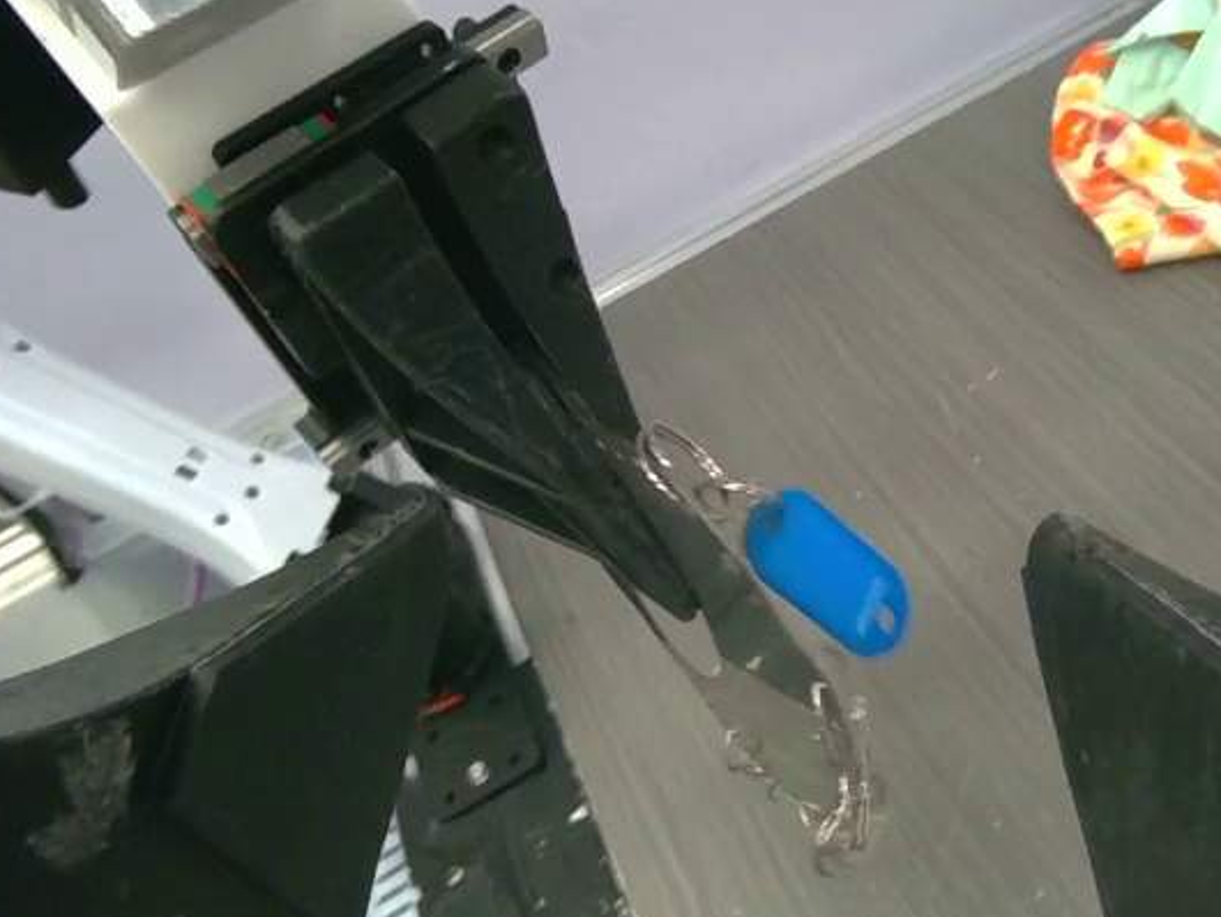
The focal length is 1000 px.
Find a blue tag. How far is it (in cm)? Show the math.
Position in the image: (823, 570)
Edges: (754, 510), (902, 637)
Apparent size = √((902 − 754)² + (637 − 510)²) = 195 px
Physical size ≈ 4.4 cm
Depth = focal length × physical size ÷ apparent size = 1000 × 4.4 ÷ 195 = 22.6 cm
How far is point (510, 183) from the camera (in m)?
0.19
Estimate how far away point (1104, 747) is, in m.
0.12
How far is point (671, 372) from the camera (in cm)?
70.7
